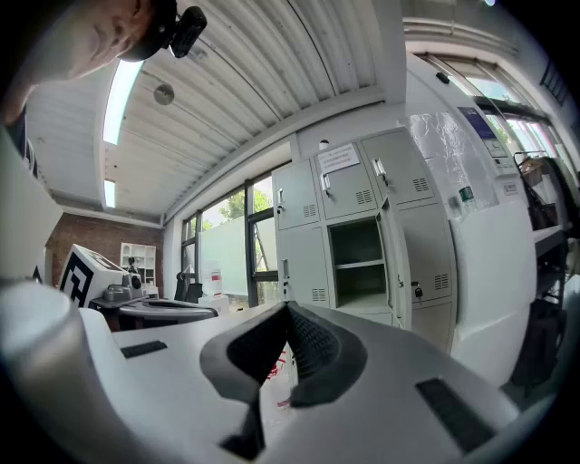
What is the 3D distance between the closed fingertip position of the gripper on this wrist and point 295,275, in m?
0.629

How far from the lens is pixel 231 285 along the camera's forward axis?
2.045m

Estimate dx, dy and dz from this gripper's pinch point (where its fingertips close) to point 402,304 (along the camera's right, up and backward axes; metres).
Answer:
(0.373, -0.177, -0.232)

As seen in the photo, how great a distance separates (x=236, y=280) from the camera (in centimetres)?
200.2

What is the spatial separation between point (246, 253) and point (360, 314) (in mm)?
1618

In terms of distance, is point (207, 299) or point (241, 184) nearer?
point (207, 299)

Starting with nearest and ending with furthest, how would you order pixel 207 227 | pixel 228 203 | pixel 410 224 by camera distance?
1. pixel 410 224
2. pixel 228 203
3. pixel 207 227

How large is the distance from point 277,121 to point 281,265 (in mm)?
1745

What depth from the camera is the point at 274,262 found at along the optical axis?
5.873 ft

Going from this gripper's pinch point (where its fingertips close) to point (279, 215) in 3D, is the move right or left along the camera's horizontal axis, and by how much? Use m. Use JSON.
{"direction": "left", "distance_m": 0.056}

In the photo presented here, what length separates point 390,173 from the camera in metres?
0.553

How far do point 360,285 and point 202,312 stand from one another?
102.3 cm

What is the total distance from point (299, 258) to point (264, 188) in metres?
1.565

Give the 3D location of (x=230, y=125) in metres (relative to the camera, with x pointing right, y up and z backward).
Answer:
(-0.752, 1.369, -1.397)

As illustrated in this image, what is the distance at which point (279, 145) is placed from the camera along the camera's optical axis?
151.6cm

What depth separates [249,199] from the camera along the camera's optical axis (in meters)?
2.010

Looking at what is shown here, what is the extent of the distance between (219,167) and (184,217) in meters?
2.114

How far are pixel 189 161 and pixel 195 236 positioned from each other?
1.659 metres

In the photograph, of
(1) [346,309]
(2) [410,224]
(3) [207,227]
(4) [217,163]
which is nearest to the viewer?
(2) [410,224]

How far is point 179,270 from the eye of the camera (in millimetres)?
2906

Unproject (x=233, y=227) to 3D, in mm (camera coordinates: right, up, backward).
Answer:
(-940, 100, -2181)

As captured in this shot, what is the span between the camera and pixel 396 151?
0.540 meters

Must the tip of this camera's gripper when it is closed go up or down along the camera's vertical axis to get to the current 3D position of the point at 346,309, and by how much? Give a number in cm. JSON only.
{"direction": "down", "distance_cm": 30.7}

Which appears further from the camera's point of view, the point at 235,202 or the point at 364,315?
the point at 235,202

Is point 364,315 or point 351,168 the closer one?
point 364,315

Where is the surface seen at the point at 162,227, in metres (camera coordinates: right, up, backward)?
(-3.911, 0.187, -3.317)

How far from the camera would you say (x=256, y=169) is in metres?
1.870
